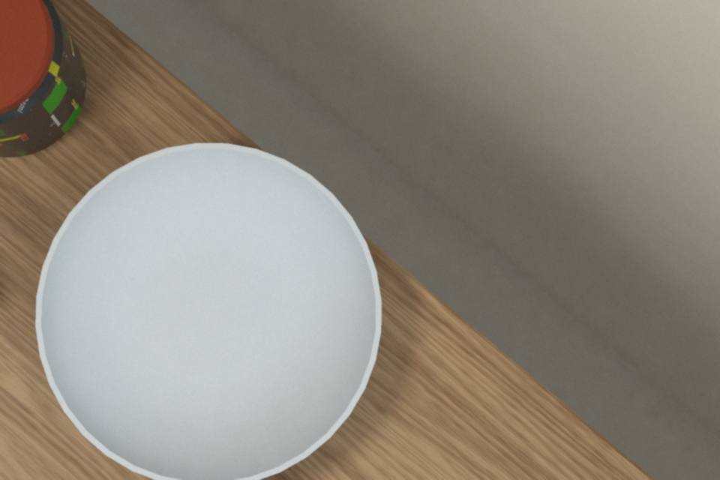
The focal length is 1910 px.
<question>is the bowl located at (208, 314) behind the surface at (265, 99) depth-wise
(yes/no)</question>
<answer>No</answer>
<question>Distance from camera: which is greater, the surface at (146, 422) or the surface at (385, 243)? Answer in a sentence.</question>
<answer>It's the surface at (385, 243).</answer>
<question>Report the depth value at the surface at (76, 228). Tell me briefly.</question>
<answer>Maybe 41.2 inches.</answer>
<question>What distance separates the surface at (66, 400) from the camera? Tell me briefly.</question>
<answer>Roughly 40.5 inches from the viewpoint.</answer>
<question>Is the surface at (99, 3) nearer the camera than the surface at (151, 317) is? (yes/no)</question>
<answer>No</answer>
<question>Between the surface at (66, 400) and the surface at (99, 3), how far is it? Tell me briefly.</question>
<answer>Somewhere around 38.4 inches.</answer>
